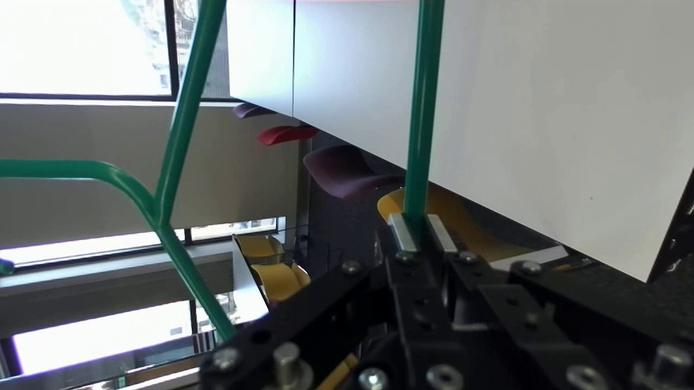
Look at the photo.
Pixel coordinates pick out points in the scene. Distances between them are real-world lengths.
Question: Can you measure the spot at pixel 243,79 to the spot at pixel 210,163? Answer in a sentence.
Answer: It comes to 111 cm.

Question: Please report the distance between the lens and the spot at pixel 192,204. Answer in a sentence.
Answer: It's roughly 349 cm from the lens.

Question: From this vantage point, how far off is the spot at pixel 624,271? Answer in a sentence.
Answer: It's 56 cm away.

